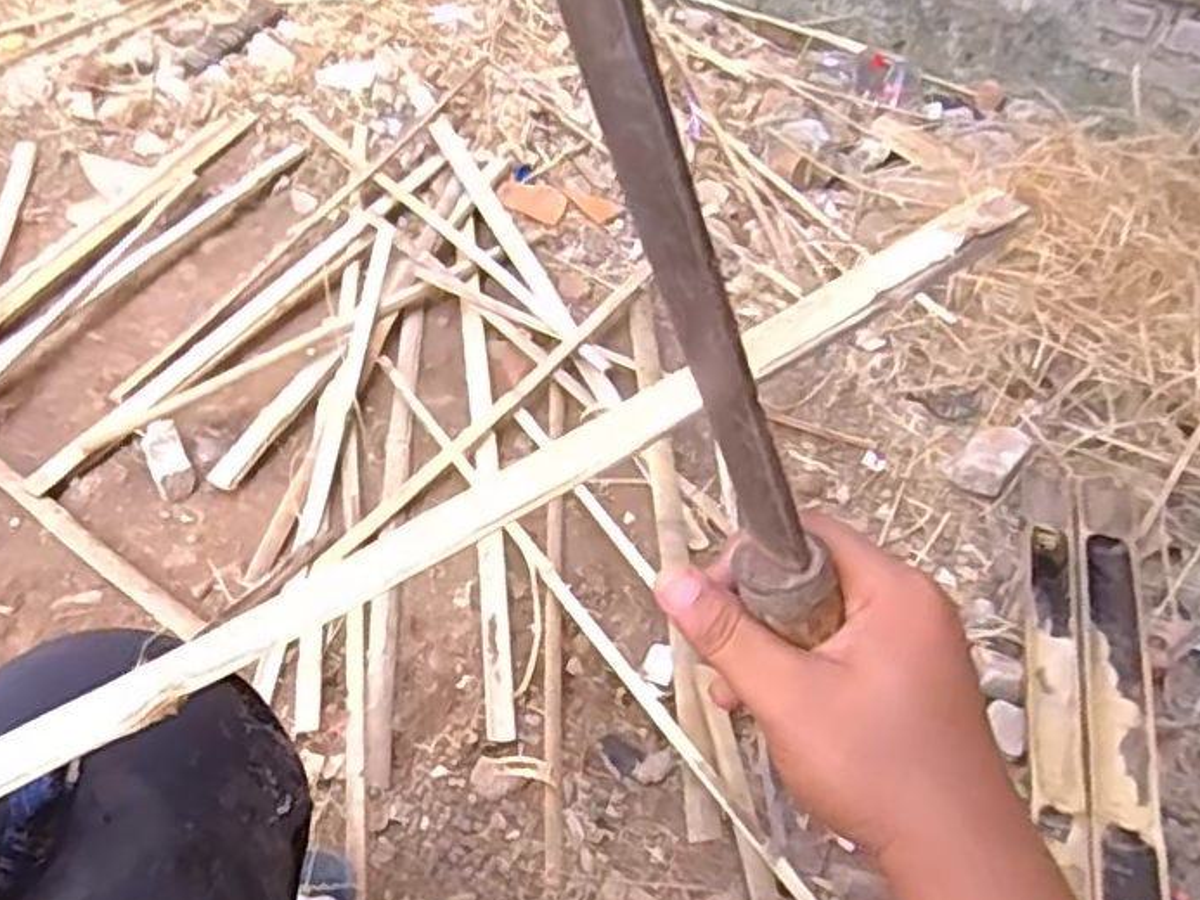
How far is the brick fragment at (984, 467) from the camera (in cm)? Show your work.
Opposite edges: (1015, 427), (969, 493)
Real span ≈ 9.7 cm
Apparent span = √((1015 − 969)² + (493 − 427)²) = 80 px
Focal length ≈ 970 px
Distance from the camera = focal length × real span ÷ apparent span = 970 × 9.7 ÷ 80 = 117.6 cm
